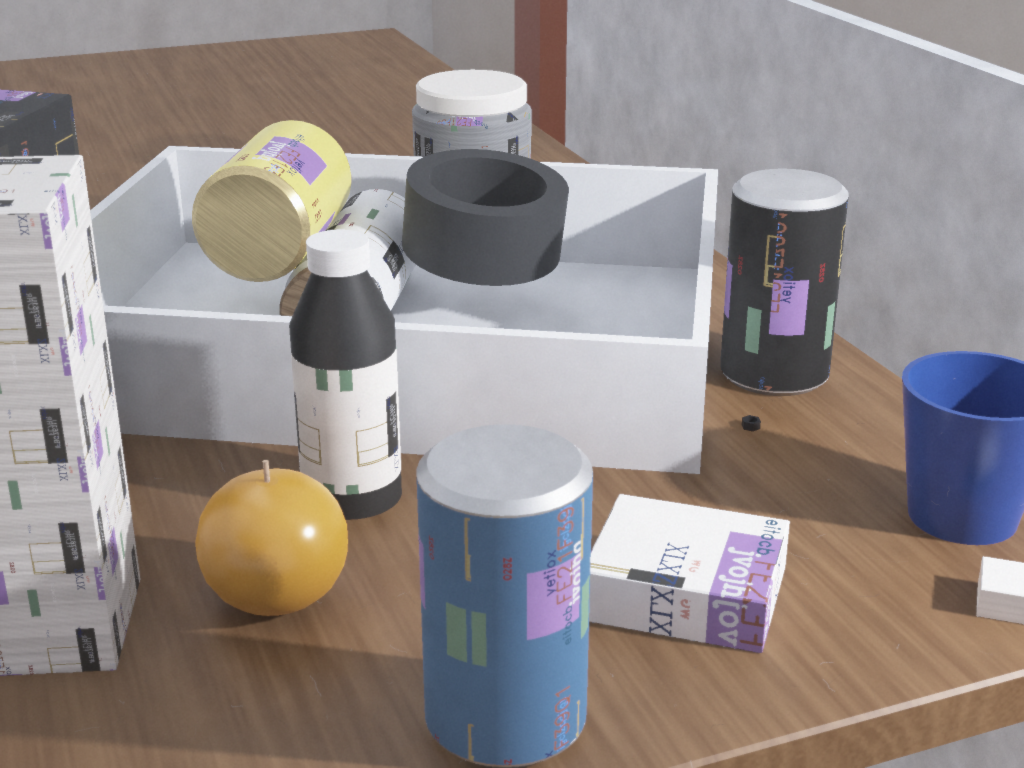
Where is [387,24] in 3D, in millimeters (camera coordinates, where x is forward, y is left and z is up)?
(4852, 418, 1208)

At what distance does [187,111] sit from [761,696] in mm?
1001

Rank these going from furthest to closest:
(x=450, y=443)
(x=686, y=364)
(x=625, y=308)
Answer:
(x=625, y=308) > (x=686, y=364) > (x=450, y=443)

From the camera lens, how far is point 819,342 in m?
0.846

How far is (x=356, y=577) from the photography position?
0.687 metres

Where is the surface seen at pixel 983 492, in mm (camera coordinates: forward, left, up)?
(693, -226, -52)

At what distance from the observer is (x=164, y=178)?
1034mm

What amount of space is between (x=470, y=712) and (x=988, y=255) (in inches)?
29.47

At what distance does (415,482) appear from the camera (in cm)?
76.8

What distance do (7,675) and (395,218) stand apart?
0.437 m

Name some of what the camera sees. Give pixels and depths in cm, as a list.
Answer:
- can (271,200): 86.1 cm

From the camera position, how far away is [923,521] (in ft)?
2.366

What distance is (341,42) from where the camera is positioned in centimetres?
168.7

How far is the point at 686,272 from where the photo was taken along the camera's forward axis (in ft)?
3.376

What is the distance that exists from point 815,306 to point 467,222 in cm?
21.6

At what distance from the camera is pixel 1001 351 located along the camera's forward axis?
115.2cm

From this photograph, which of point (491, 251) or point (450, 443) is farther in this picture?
point (491, 251)

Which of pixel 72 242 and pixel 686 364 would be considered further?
pixel 686 364
